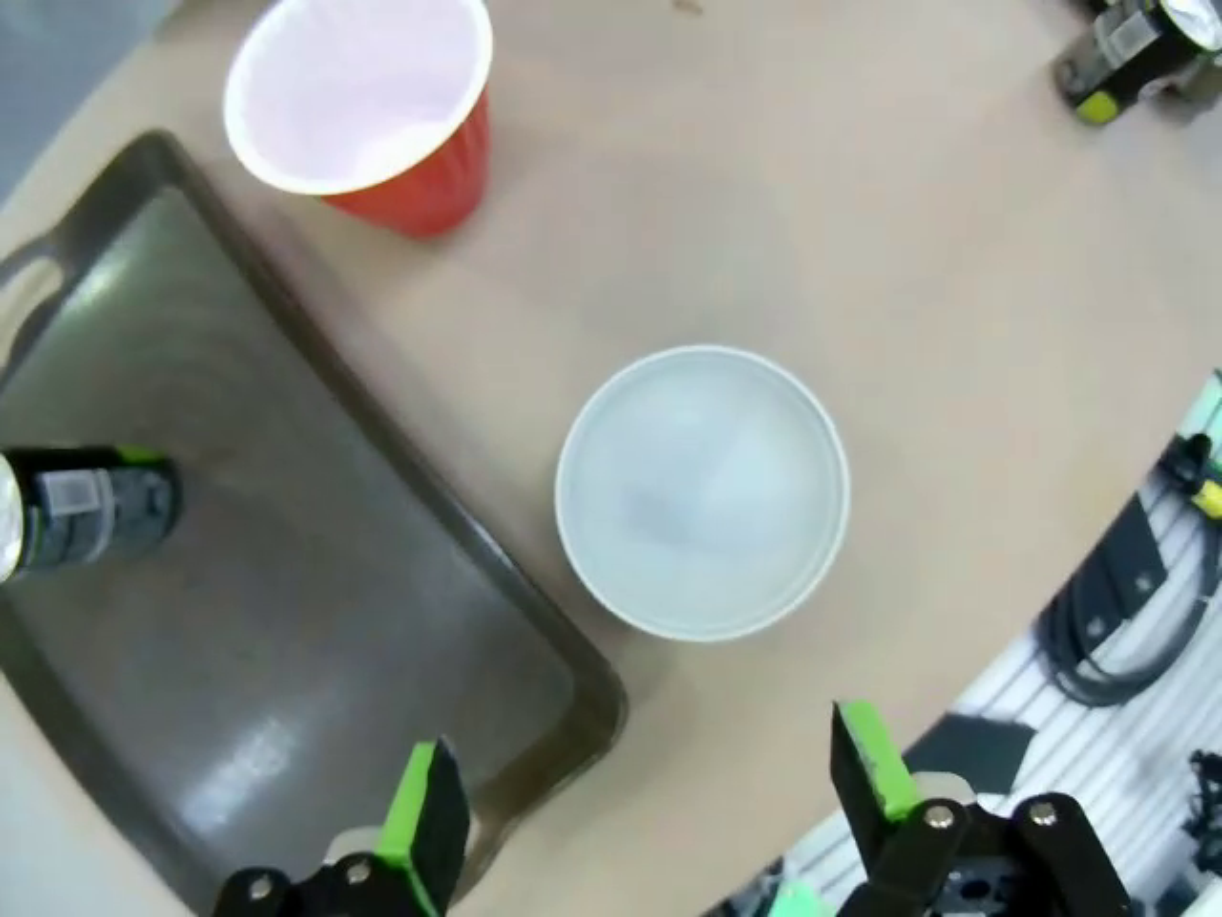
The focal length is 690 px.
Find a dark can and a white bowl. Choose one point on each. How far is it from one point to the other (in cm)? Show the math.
Dark can: pixel (86, 514), depth ≈ 21.6 cm
White bowl: pixel (701, 491), depth ≈ 29.6 cm
Offset in the image plane ≈ 24.7 cm
Depth offset = 29.6 − 21.6 = 8.0 cm
Distance = √(offset in the image plane² + depth offset²) = √(24.7² + 8.0²) = 26.0 cm
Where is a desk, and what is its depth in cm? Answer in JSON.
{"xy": [917, 287], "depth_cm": 29.7}
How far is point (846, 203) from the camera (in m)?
0.291
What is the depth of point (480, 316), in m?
0.289
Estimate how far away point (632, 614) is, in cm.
27.1
